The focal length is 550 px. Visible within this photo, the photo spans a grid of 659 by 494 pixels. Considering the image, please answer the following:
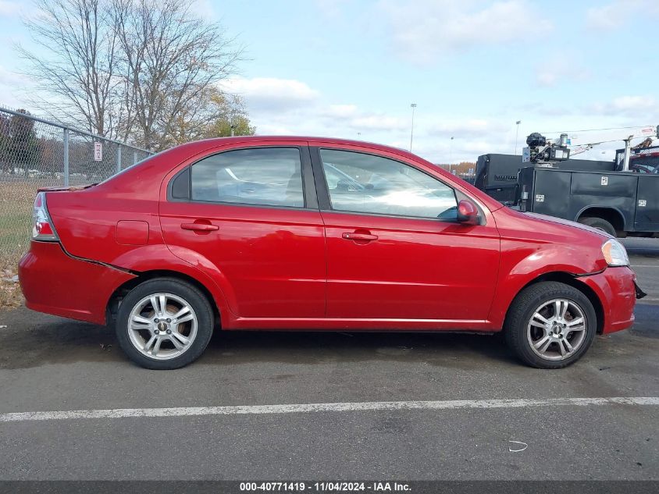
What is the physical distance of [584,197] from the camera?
1047 centimetres

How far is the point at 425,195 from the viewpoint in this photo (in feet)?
14.0

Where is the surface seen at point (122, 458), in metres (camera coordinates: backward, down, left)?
(-2.85, 1.10, 1.08)

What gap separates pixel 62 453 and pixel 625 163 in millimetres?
13544

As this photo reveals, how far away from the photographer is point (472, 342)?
4970 mm

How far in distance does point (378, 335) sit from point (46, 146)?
575cm

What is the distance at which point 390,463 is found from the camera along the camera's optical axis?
9.28 ft

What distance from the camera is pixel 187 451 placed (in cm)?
293

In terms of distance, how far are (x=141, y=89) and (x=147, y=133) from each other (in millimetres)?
1661

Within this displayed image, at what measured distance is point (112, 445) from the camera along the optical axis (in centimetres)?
299

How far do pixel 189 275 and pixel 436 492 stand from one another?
227 centimetres

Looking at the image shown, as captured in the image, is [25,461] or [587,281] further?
[587,281]

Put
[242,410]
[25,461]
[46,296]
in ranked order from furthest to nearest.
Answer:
[46,296] → [242,410] → [25,461]

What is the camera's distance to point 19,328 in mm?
5150

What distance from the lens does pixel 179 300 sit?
4023mm

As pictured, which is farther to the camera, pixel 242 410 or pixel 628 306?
pixel 628 306

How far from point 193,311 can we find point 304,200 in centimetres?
117

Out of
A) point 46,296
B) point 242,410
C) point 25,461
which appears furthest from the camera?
point 46,296

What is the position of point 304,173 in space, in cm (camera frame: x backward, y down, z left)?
(-421, -56, 19)

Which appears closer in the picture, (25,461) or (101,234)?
(25,461)

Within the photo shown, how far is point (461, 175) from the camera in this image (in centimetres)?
2383

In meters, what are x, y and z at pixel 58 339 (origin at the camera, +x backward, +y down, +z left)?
(-4.83, 0.82, 2.39)

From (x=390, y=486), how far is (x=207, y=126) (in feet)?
75.9
